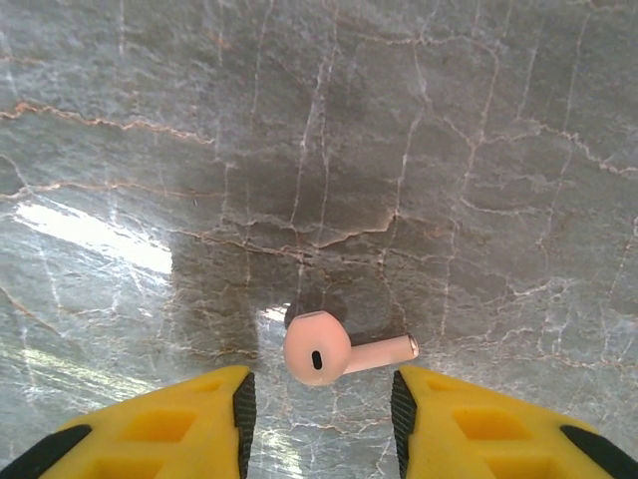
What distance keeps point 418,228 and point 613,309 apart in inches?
2.39

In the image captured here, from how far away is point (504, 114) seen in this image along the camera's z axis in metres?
0.081

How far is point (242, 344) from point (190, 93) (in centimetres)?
5.9

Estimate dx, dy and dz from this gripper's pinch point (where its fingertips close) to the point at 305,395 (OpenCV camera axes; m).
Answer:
(-0.005, 0.008, 0.012)

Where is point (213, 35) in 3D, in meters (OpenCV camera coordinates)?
(-0.020, -0.037, 0.071)

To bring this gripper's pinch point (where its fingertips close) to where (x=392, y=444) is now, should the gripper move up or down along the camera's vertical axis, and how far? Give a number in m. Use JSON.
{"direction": "down", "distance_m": 0.027}

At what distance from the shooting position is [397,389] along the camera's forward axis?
8.8cm

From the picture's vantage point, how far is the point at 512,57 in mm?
77

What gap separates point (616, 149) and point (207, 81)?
0.290 ft

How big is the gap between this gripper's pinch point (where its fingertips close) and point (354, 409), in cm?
2.2

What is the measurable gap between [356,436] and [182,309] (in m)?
0.062

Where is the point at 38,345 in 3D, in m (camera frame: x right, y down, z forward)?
(-0.069, 0.026, 0.093)

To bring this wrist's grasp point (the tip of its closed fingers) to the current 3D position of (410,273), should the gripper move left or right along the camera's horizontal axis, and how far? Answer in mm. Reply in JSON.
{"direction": "right", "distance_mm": 20}

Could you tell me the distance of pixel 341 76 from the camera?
0.248 feet

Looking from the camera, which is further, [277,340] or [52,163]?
[277,340]

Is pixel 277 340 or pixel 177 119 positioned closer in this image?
pixel 177 119

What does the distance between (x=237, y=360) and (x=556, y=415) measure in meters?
0.070

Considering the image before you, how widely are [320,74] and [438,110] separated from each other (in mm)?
25

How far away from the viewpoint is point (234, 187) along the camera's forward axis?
8.2 cm

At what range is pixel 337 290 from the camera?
94 mm

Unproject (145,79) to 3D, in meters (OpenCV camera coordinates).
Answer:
(-0.034, -0.030, 0.073)

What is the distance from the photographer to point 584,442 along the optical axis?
0.191 feet

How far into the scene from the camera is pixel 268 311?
0.309 ft

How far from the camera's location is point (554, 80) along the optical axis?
0.259 feet

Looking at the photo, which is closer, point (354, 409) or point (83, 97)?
point (83, 97)
